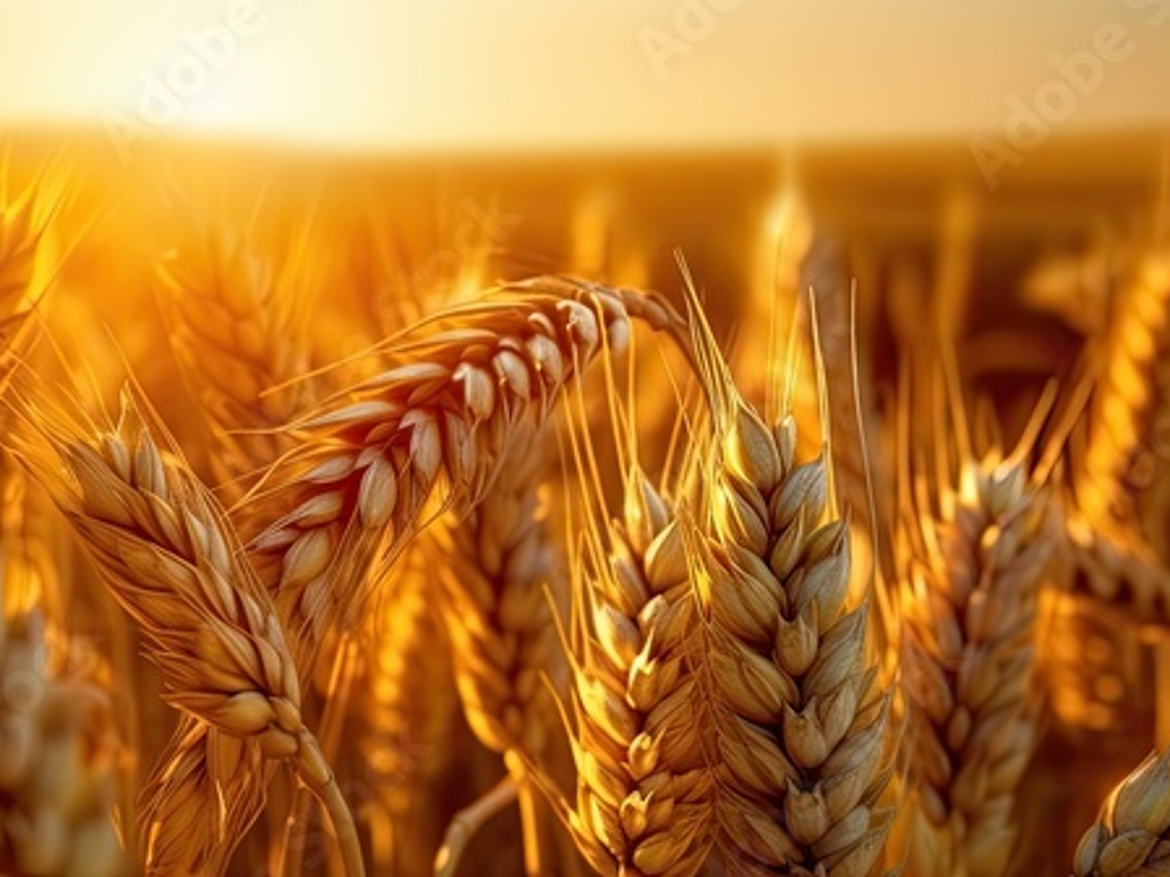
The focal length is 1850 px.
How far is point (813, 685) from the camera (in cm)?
31.1
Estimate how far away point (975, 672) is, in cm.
40.1
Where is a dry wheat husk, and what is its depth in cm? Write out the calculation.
Pixel: (419, 439)
Edges: (267, 580), (591, 283)
Size in the image = sqrt((591 - 267)^2 + (580 - 283)^2) = 440 px
Physical size ≈ 8.0 cm
Distance from the camera = focal length * physical size / size in the image = 1850 * 8.0 / 440 = 33.6 cm
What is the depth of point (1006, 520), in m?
0.411
